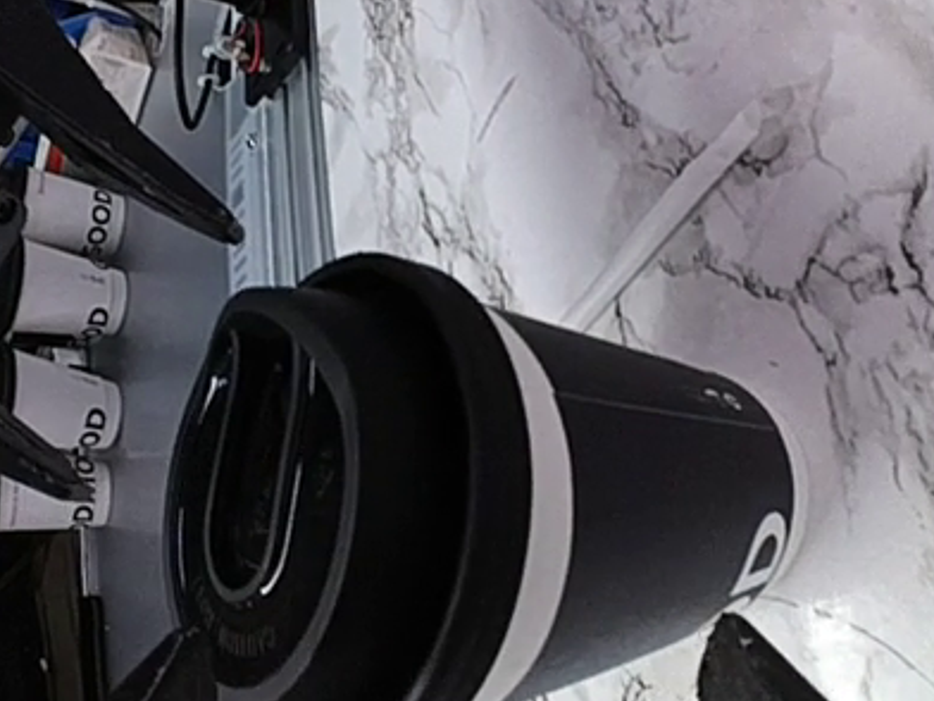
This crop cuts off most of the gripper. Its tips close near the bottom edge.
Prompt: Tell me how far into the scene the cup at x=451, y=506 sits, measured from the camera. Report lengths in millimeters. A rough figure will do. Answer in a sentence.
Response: The camera is 107 millimeters from the cup at x=451, y=506.

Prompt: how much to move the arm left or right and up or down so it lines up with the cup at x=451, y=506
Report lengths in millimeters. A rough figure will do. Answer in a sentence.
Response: That's 1 millimeter to the left and 11 millimeters up.

